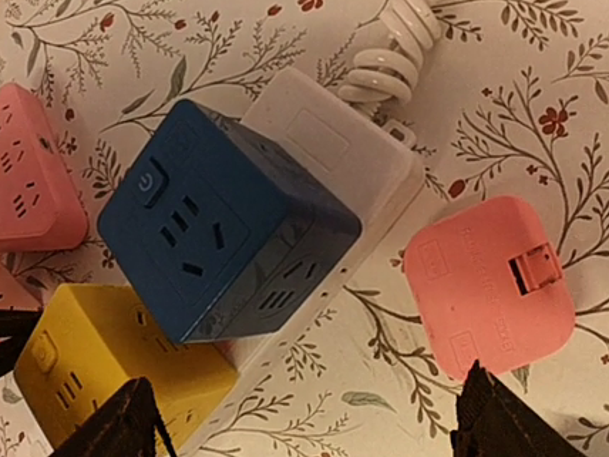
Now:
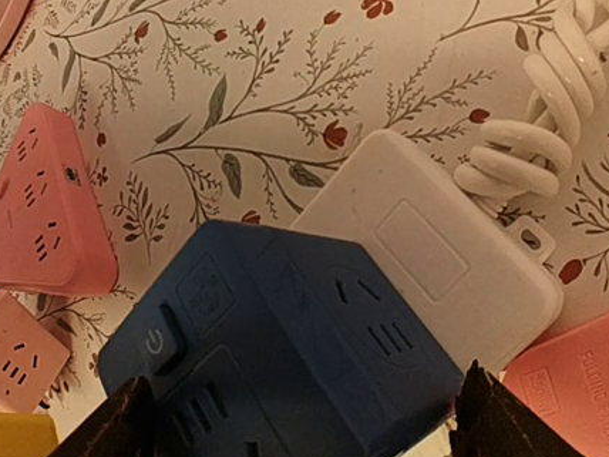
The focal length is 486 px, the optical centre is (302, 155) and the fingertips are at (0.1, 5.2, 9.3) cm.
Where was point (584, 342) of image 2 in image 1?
[463, 221]
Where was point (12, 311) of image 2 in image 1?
out of view
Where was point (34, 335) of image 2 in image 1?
[11, 288]
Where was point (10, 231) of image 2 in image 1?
out of view
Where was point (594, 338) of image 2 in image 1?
[470, 218]
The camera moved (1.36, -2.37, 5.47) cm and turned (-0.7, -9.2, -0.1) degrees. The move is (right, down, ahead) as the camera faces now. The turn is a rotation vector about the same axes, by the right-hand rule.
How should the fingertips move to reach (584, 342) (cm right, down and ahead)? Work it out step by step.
Match in image 1: (463, 221)
Lens distortion: too large to triangulate
Estimated depth ≈ 11.0 cm
Right of the camera ≈ 7.6 cm
Down from the camera ≈ 5.1 cm
Offset = (right, down, depth) - fingertips = (7.6, 5.1, 11.0) - (0.1, 5.2, 9.3) = (7.5, -0.1, 1.7) cm
Would the fingertips close on that exact spot? no
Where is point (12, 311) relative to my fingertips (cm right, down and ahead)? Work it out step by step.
Match in image 1: out of view, so can't triangulate
Estimated depth ≈ 23.8 cm
Right of the camera ≈ -16.9 cm
Down from the camera ≈ 9.1 cm
Offset = (right, down, depth) - fingertips = (-16.9, 9.1, 23.8) - (0.1, 5.2, 9.3) = (-17.0, 3.9, 14.5) cm
Would the fingertips close on that exact spot? no
